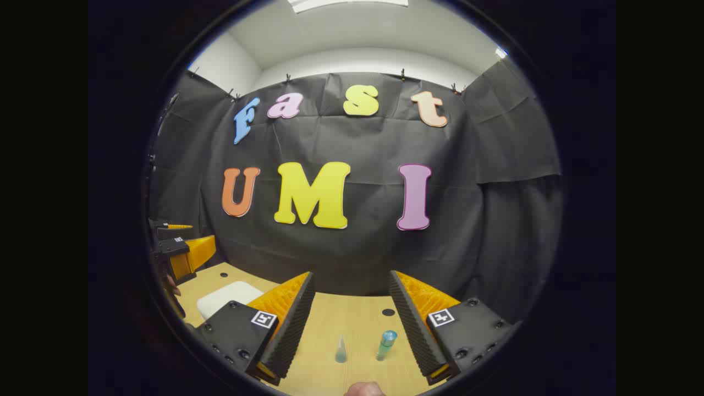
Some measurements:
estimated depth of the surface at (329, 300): 77.8 cm
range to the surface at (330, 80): 79.3 cm
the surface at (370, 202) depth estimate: 80.1 cm
